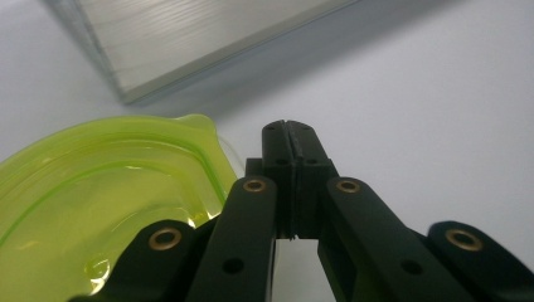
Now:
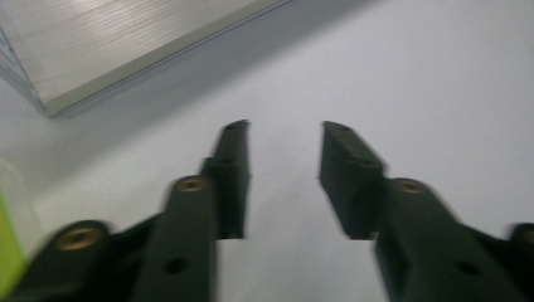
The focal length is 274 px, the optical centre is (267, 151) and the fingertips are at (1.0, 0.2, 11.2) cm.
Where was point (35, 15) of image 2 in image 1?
[114, 3]
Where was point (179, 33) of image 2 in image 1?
[247, 32]
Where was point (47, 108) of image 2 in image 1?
[126, 97]
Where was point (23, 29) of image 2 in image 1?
[104, 16]
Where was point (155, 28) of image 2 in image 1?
[224, 24]
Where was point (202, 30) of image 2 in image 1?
[269, 30]
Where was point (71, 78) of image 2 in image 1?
[148, 69]
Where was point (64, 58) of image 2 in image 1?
[142, 49]
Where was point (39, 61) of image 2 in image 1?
[120, 49]
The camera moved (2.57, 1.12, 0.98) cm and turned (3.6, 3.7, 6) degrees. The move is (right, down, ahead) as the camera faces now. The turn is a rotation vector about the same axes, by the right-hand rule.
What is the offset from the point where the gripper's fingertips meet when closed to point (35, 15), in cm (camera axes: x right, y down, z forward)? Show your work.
Same point in image 1: (114, 3)
Lens distortion: small
With the camera's turn undone = (114, 3) rotated by (-3.6, -3.7, -6) degrees = (81, 37)
Shift in x = 81 - 35 = 46 px
Pixels from centre = 81 - 267 = -186 px
Depth = (focal length * move right - pixels from centre * move ahead) / shift = (274 * 2.57 - (-186) * 0.98) / 46 = (704.18 - (-182.28)) / 46 = 886.46 / 46 = 19.3 cm
Right of the camera = (x - centre x) * depth / focal length = (35 - 267) * 19.3 / 274 = -16.3 cm
Down from the camera = (y - centre y) * depth / focal length = (15 - 151) * 19.3 / 274 = -9.6 cm
From the fingertips = (right, down, depth) - fingertips = (-16.3, -9.6, 19.3) - (1.0, 0.2, 11.2) = (-17.3, -9.8, 8.1) cm
If I closed now, would that point be between the fingertips? no
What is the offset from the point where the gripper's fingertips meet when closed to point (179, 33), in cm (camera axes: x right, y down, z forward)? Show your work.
Same point in image 1: (247, 32)
Lens distortion: small
With the camera's turn undone = (247, 32) rotated by (-3.6, -3.7, -6) degrees = (219, 55)
Shift in x = 219 - 179 = 40 px
Pixels from centre = 219 - 267 = -48 px
Depth = (focal length * move right - pixels from centre * move ahead) / shift = (274 * 2.57 - (-48) * 0.98) / 40 = (704.18 - (-47.04)) / 40 = 751.22 / 40 = 18.8 cm
Right of the camera = (x - centre x) * depth / focal length = (179 - 267) * 18.8 / 274 = -6.0 cm
Down from the camera = (y - centre y) * depth / focal length = (33 - 151) * 18.8 / 274 = -8.1 cm
From the fingertips = (right, down, depth) - fingertips = (-6.0, -8.1, 18.8) - (1.0, 0.2, 11.2) = (-7.0, -8.3, 7.6) cm
If I closed now, would that point be between the fingertips? no
